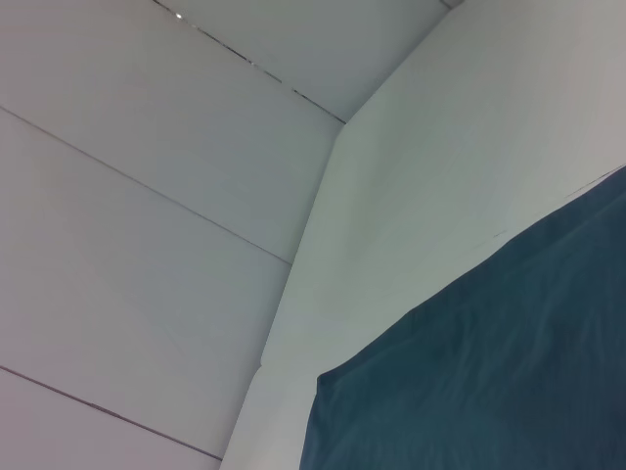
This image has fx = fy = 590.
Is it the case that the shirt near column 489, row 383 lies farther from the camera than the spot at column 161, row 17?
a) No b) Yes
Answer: a
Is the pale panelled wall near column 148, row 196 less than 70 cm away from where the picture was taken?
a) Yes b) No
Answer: b
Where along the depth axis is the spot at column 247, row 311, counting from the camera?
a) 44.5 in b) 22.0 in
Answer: a
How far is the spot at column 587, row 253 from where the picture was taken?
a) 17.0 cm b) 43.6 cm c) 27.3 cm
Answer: b
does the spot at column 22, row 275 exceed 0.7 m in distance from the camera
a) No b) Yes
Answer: b
